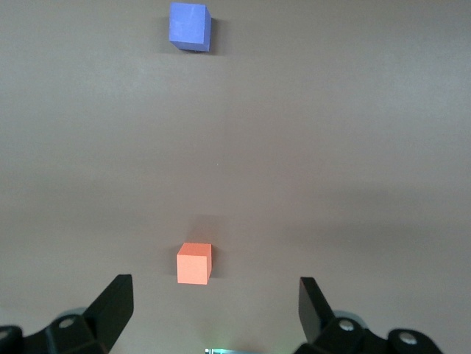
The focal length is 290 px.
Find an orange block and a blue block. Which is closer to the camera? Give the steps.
Orange block: pixel (193, 257), depth ≈ 56.9 cm
Blue block: pixel (190, 18), depth ≈ 47.1 cm
Depths: 47.1 < 56.9
Closer to the camera: blue block
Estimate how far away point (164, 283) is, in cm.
64.9
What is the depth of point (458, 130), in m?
0.545
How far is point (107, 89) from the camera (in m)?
0.563
